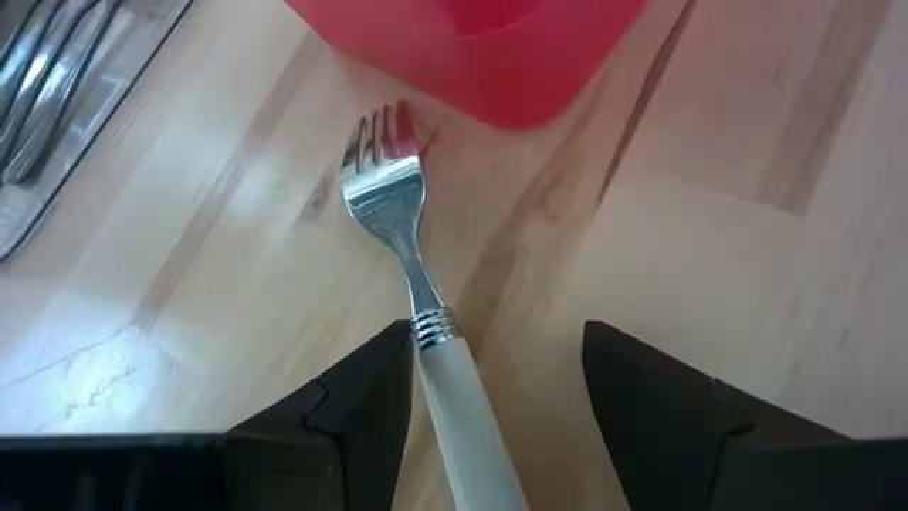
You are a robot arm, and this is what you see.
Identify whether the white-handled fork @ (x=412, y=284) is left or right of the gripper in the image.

left

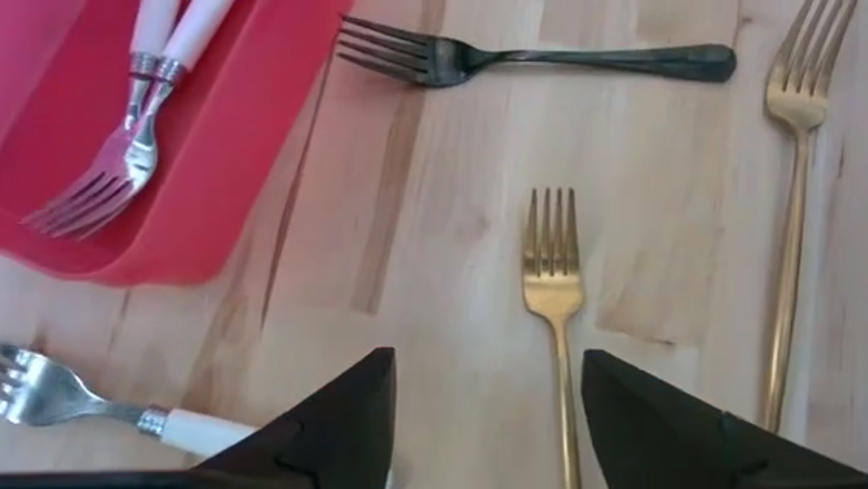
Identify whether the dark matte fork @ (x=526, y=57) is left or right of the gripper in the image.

right

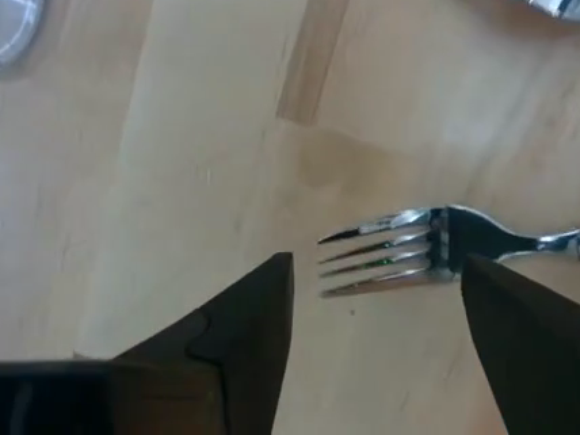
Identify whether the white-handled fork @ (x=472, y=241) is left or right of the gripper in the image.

right

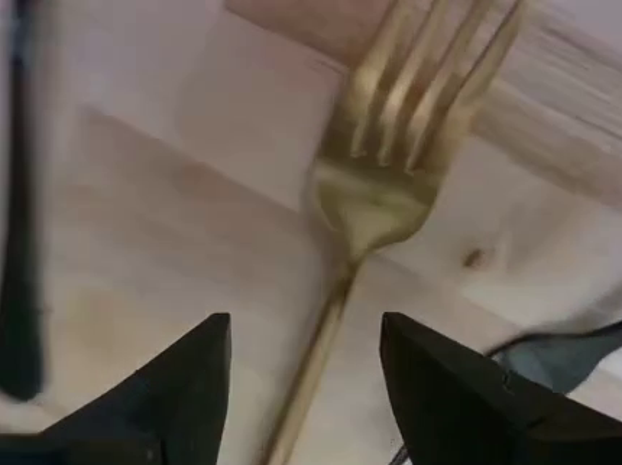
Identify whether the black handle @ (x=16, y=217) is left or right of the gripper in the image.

left

